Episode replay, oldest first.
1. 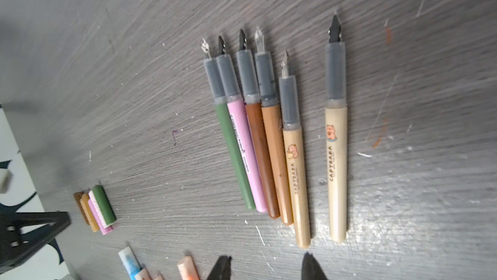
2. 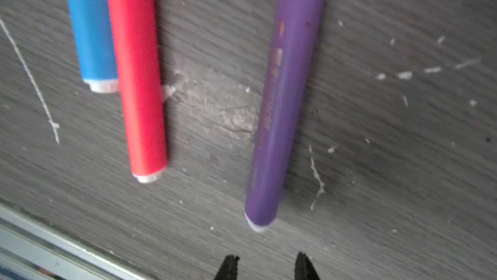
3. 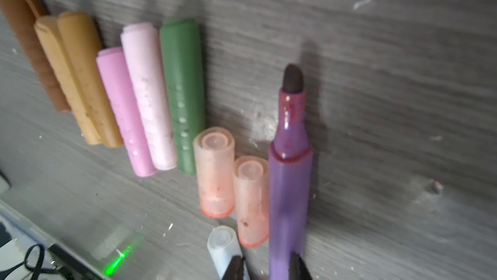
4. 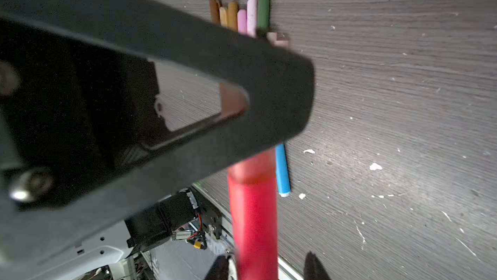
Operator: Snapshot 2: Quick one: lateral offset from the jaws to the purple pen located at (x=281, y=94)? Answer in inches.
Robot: right by 0.2 inches
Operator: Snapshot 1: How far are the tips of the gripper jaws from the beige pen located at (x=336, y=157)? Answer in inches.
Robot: 2.6 inches
